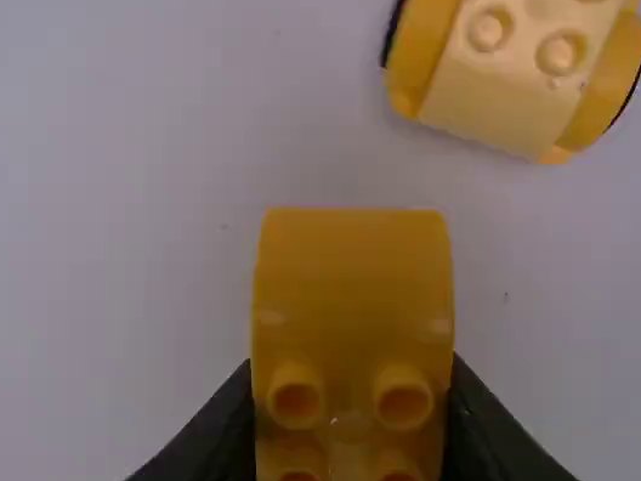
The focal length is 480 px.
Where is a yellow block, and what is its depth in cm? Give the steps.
Position in the image: (353, 318)
Endpoints: (253, 351), (452, 351)
Apparent size = 452 - 253 = 199 px
Actual size: about 3.2 cm
Depth = focal length * actual size / apparent size = 480 * 3.2 / 199 = 7.7 cm
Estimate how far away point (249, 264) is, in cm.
16.4
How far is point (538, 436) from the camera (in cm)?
16.4
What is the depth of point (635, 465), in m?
0.162
